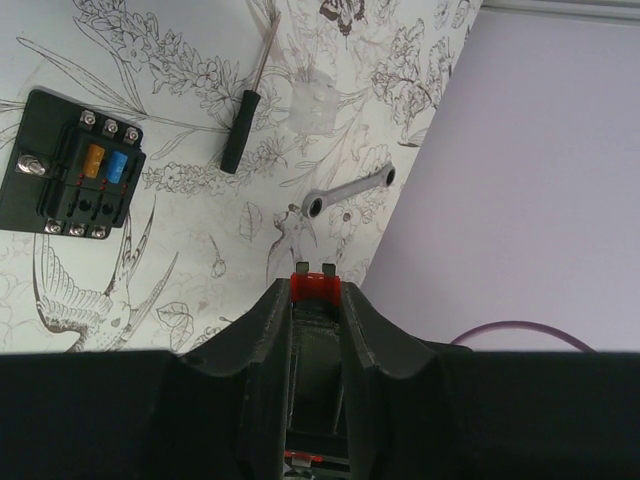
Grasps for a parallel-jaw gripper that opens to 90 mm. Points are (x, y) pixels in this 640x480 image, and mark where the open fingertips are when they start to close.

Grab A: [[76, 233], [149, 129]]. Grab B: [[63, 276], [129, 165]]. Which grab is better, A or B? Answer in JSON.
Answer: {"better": "A", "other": "finger_hits_object"}

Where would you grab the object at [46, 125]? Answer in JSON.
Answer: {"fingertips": [[29, 178], [133, 200]]}

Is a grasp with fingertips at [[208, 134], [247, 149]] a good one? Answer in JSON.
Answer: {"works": true}

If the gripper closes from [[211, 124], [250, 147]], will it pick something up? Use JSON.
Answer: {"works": true}

